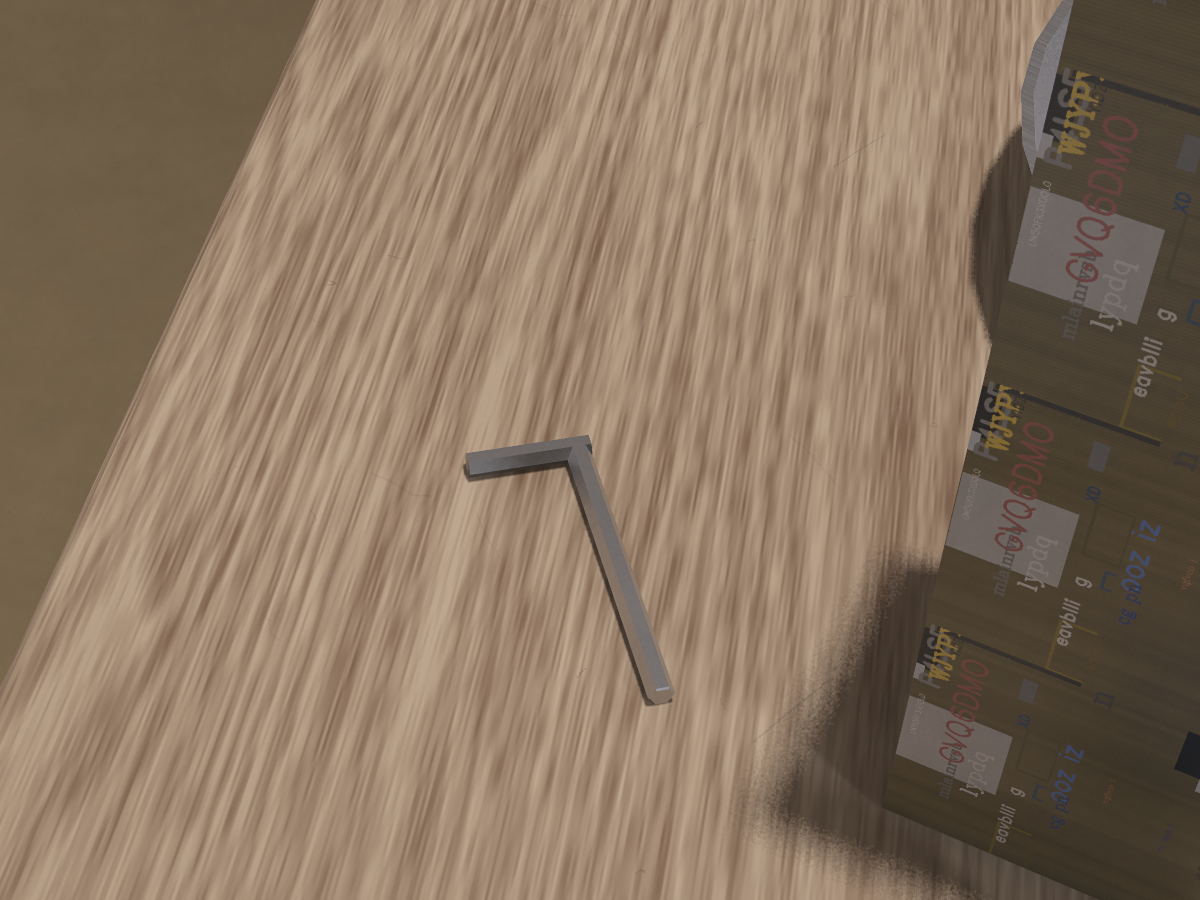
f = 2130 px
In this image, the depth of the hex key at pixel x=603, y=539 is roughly 17.9 inches.
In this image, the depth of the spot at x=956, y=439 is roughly 19.2 inches.
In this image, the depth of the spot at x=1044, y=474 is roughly 13.4 inches.
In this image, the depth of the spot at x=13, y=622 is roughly 51.6 inches.
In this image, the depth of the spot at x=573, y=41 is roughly 23.3 inches.
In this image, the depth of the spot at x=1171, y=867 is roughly 15.2 inches.
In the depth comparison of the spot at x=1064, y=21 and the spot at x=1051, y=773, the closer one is the spot at x=1051, y=773.
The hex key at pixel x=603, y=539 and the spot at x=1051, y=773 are 4.5 inches apart.
